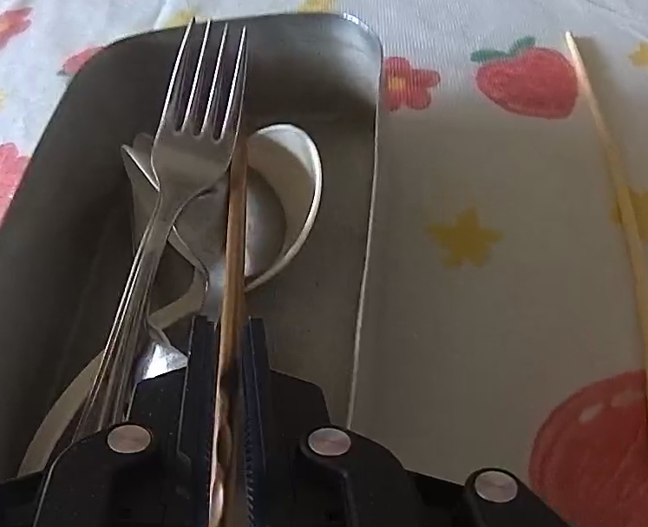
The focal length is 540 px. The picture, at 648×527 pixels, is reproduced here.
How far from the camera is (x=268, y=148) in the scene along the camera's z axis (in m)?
0.181

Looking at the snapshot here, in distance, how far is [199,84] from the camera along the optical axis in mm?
169

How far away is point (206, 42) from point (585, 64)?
0.172 meters

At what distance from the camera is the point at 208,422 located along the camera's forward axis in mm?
86

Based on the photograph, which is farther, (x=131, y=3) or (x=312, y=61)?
(x=131, y=3)

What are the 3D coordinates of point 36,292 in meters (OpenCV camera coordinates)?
(-0.101, 0.012, 0.170)

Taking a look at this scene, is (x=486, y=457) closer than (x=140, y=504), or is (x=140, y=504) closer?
(x=140, y=504)

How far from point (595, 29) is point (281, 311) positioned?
0.206 metres

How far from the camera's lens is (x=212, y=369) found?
0.327ft

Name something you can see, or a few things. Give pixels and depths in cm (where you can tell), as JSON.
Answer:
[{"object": "copper chopstick", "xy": [229, 279]}, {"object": "metal tray", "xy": [21, 279], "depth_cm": 16.2}]

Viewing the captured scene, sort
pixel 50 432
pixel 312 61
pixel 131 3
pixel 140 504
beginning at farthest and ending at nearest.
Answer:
pixel 131 3, pixel 312 61, pixel 50 432, pixel 140 504

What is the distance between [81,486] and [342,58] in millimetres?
166

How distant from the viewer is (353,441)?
0.084 metres

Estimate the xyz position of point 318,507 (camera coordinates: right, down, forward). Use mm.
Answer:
(0, 37, 75)

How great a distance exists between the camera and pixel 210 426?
0.282ft

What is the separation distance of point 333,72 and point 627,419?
0.531ft

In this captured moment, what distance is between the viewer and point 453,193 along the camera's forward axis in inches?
7.76

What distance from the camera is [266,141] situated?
0.181m
